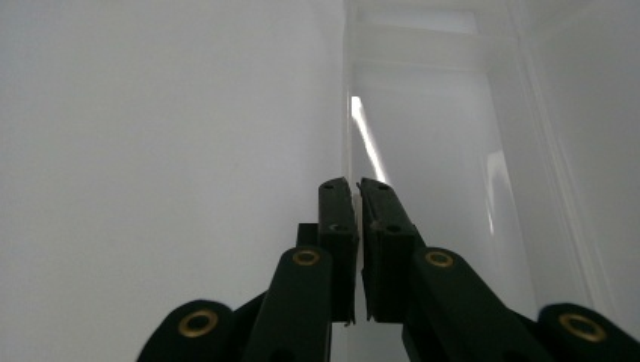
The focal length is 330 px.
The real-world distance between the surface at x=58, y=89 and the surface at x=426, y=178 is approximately 177 mm.
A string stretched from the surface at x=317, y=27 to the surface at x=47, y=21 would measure 149 mm.
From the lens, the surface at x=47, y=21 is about 179 mm away.
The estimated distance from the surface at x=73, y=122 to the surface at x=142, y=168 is 45 mm.
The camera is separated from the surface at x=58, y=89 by 160 mm.
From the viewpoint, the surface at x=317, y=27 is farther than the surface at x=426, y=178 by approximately 55 mm.
